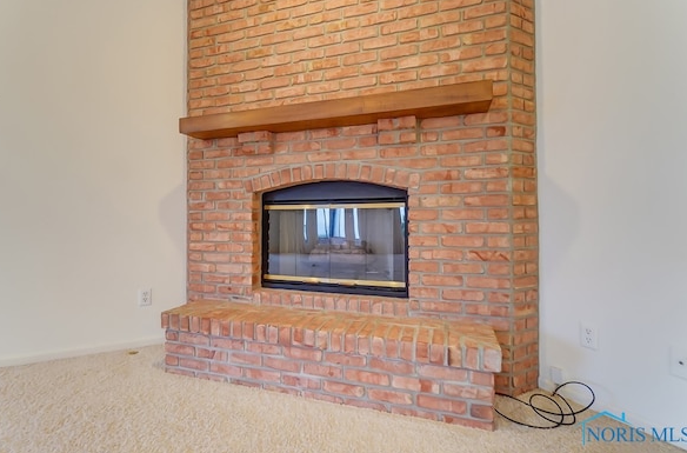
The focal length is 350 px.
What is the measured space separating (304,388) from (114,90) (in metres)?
2.23

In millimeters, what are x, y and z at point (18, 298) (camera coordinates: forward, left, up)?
(2040, 1960, -431)

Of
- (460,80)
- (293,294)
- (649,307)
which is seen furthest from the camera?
(293,294)

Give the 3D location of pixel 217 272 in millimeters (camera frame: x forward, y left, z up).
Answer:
(2268, 832, -300)

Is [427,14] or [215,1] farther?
[215,1]

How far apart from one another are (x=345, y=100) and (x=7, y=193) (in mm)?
2054

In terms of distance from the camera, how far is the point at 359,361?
5.45ft

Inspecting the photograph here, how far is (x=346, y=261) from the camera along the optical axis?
2.18 m

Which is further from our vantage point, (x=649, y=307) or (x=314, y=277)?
(x=314, y=277)

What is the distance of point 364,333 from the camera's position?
5.42 ft

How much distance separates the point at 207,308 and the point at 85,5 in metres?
2.10

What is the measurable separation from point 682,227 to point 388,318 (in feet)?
4.15

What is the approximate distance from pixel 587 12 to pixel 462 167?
34.9 inches

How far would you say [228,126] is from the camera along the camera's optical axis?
1996mm

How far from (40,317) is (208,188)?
1.28m

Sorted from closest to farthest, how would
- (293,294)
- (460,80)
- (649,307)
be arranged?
(649,307), (460,80), (293,294)

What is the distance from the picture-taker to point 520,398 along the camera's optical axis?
1.74 meters

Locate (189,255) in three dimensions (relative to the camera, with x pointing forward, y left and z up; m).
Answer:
(2.34, 1.04, -0.20)

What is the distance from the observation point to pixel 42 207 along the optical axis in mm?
2077

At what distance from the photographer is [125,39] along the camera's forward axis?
2275mm

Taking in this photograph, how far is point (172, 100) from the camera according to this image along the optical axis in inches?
95.5

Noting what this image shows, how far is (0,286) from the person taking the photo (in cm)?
200
